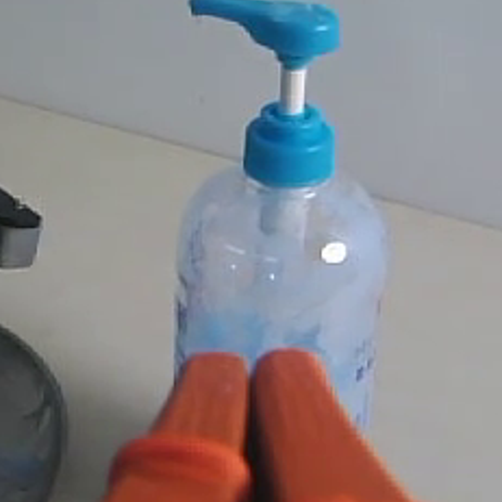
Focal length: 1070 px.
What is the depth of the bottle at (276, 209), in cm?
43.7
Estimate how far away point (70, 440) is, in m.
0.565
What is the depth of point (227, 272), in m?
0.419
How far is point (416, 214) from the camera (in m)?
0.789
